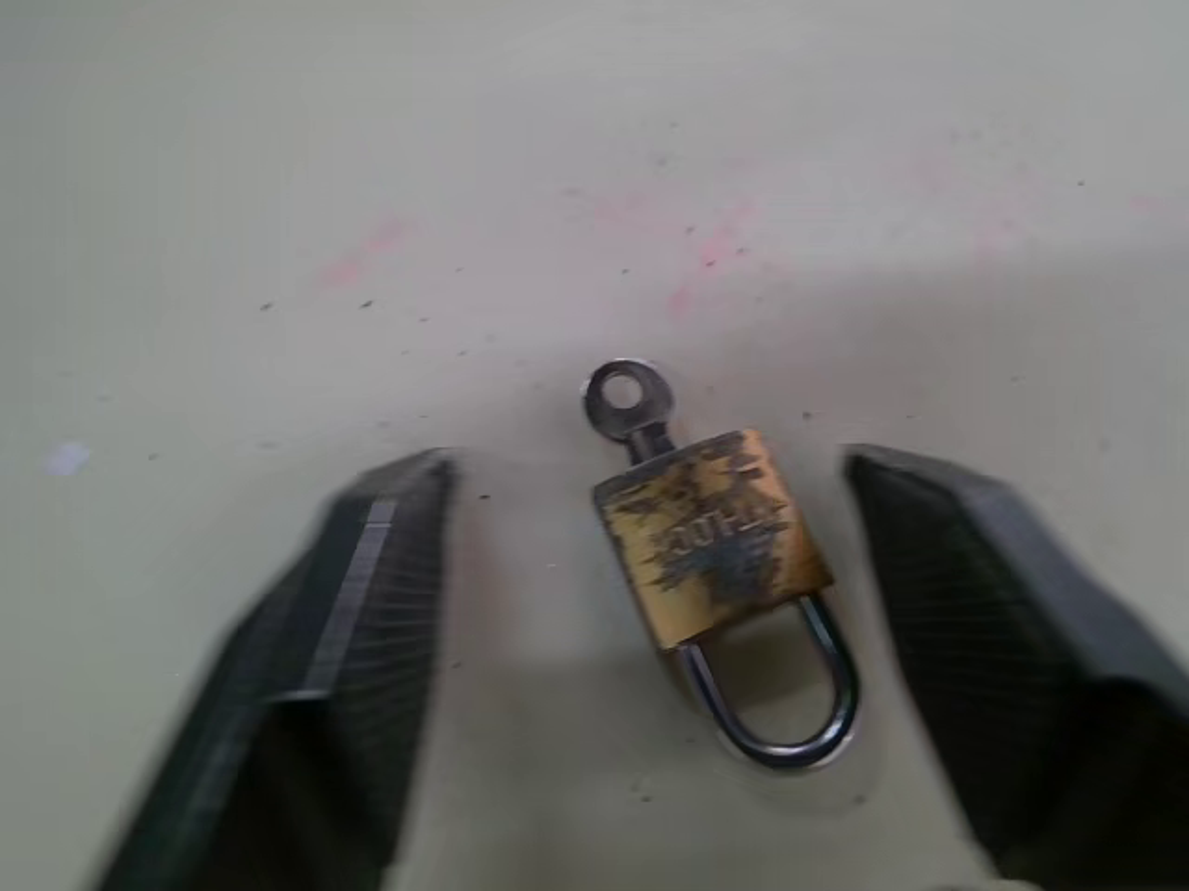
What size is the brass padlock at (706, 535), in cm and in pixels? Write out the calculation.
Real span ≈ 6.3 cm
Endpoints: (619, 361), (819, 761)
Span in the image = √((819 - 619)² + (761 - 361)²) = 447 px
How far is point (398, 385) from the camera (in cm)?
11.6
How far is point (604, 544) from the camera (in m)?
0.106
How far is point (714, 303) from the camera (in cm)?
12.2
